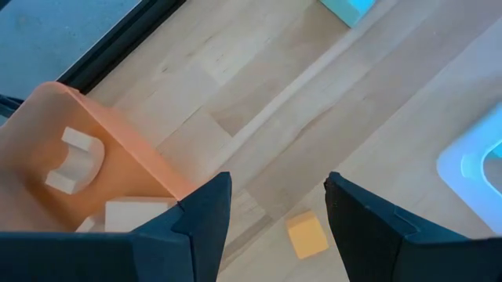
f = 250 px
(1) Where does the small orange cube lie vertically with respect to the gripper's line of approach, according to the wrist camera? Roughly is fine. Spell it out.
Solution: Ten centimetres down.
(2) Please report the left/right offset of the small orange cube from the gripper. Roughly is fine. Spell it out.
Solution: Four centimetres to the right.
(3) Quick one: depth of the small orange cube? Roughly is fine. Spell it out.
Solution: Twenty-three centimetres.
